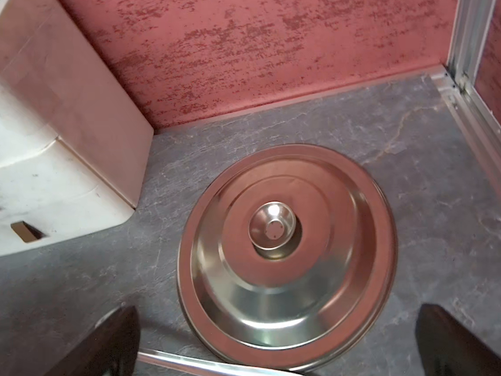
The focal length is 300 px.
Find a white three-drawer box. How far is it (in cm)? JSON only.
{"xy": [2, 134], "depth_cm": 31.1}
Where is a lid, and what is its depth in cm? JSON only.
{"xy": [288, 252], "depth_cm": 32.8}
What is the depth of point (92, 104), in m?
0.411
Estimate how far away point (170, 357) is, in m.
0.312
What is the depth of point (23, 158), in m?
0.332
